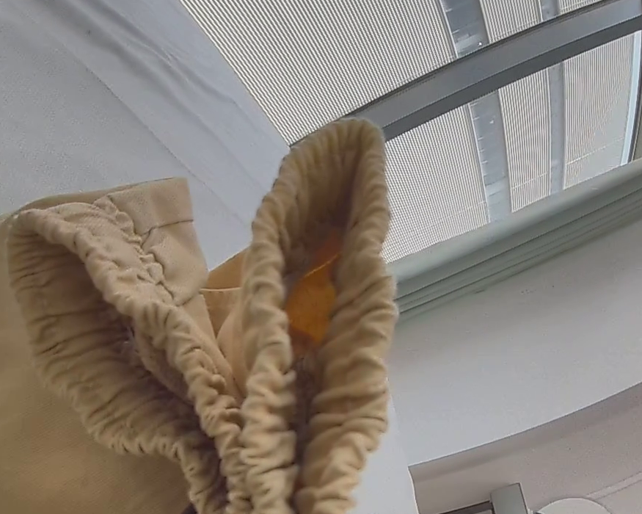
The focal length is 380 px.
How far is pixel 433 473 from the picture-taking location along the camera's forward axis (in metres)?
1.982

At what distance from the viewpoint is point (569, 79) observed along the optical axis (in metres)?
1.325

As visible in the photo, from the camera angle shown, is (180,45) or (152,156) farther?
(180,45)

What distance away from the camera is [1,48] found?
22.8cm

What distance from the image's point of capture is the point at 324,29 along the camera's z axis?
1.129 m

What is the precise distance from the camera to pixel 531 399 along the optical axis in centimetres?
169.8

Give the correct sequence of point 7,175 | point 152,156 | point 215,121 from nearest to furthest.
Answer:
point 7,175 → point 152,156 → point 215,121

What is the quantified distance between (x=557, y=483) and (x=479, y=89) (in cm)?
221.3

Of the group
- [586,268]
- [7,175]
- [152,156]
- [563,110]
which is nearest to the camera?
[7,175]

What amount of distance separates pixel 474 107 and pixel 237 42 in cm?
86.5

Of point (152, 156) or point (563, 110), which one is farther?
point (563, 110)

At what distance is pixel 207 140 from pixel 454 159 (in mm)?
1205

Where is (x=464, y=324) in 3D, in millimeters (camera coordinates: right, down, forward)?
(774, 346, 2001)

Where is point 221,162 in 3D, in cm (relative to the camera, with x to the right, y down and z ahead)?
(-15.6, -15.4, 59.4)

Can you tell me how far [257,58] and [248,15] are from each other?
0.467 ft

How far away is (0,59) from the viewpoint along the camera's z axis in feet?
0.736

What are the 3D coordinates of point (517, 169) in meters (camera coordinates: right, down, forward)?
(0.876, -0.389, 1.623)

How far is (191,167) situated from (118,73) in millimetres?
151

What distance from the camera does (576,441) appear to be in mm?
1989

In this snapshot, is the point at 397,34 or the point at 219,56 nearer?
the point at 219,56

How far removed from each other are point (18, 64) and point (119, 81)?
0.151 m

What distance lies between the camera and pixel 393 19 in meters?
1.146

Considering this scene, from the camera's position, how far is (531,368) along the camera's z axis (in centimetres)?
176.5
